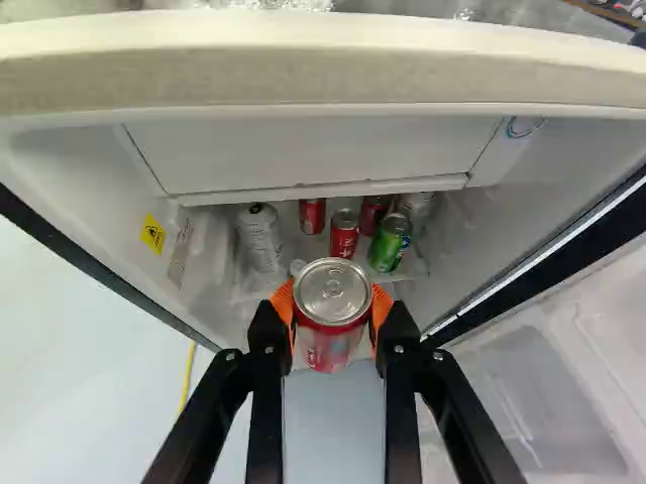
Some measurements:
Query: Toward which side of the frame must the green can at x=391, y=241 be moved to get to the white can at x=256, y=221? Say left or right.
Result: left
Query: Estimate the width of the green can at x=391, y=241: is it below 0.08 metres?
Result: yes
Query: For the white can at x=256, y=221 to end up at the red soda can at x=375, y=206, does it shift right or left?
Result: right
Query: In the camera's frame, what displacement brings the small red can at x=344, y=231 to where the red soda can at x=375, y=206 is? Give left/right, up/down and forward/back.
Result: right by 0.064 metres; up by 0.053 metres; forward by 0.044 metres
